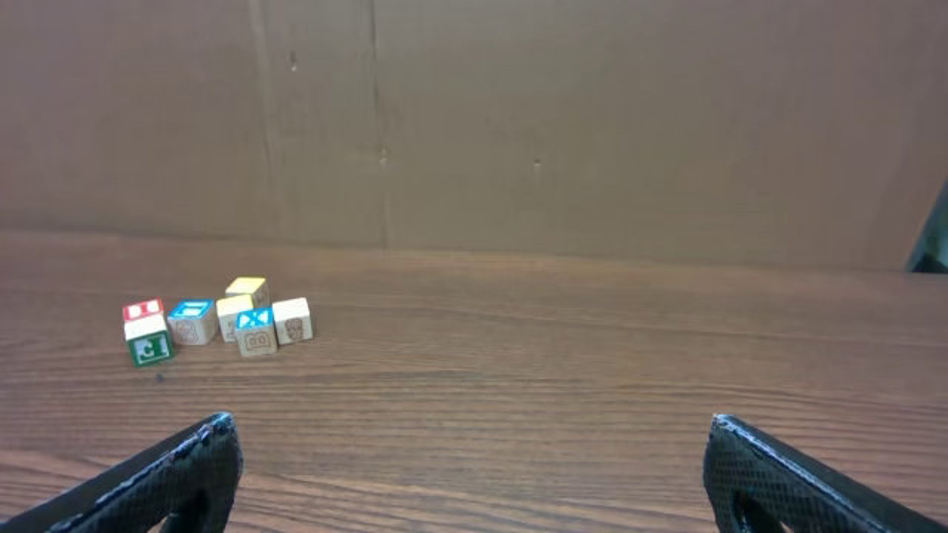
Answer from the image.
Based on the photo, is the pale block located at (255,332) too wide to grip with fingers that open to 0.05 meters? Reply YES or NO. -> NO
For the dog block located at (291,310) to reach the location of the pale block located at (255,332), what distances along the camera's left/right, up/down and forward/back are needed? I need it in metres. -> Left 0.022 meters; down 0.017 meters; back 0.026 meters
